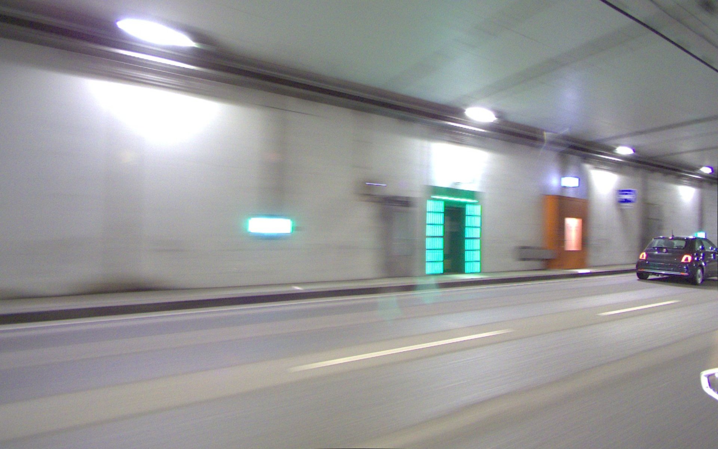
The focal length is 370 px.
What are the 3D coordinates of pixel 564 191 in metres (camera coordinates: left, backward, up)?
(-8.13, -14.72, 1.36)

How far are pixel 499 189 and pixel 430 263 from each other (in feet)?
12.7

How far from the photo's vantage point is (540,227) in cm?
1381

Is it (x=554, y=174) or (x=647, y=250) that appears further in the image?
(x=554, y=174)

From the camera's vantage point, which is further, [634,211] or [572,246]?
[634,211]

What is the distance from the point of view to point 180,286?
764 centimetres

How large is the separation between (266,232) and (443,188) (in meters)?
5.72

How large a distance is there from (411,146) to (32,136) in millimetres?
8479

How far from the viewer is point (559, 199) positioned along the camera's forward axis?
13.8 metres

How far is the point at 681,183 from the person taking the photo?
66.6 feet

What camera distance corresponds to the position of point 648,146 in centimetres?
1562

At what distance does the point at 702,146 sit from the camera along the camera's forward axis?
15.5m

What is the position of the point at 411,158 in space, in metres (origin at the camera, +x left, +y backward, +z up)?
(-1.45, -10.76, 1.92)

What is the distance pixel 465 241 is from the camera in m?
11.8

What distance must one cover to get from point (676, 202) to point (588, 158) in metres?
8.86

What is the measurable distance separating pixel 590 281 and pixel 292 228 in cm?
897

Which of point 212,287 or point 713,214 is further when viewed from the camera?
point 713,214

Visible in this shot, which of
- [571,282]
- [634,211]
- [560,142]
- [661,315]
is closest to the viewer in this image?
[661,315]

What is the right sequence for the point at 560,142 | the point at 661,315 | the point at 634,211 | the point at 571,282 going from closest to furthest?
the point at 661,315 → the point at 571,282 → the point at 560,142 → the point at 634,211

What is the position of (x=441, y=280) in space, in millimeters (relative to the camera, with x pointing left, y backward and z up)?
(-2125, -9761, -1360)

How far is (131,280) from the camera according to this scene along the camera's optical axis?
23.6 feet

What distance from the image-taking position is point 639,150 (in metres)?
16.4

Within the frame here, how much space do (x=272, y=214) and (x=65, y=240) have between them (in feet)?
12.6
